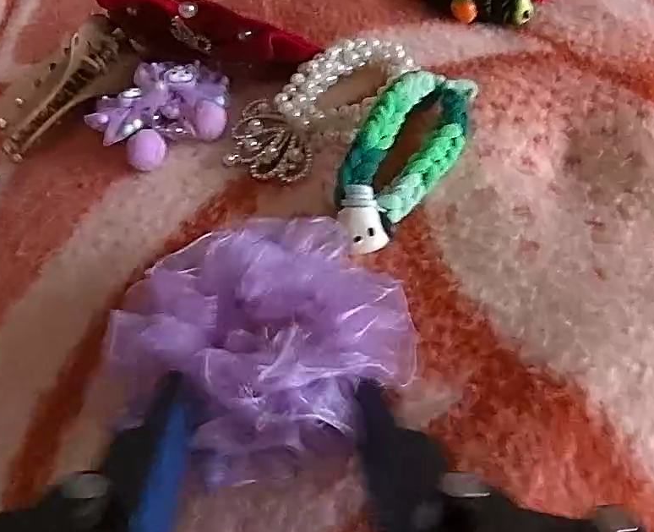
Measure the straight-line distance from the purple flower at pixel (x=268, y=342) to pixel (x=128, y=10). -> About 0.202 m apart.
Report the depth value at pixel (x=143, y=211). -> That's 0.197 m.
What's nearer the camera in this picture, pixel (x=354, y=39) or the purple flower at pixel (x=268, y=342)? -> Pretty sure it's the purple flower at pixel (x=268, y=342).
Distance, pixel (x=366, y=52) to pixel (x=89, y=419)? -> Best guess: 0.184 m.
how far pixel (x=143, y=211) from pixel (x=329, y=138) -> My estimate is 0.079 m.
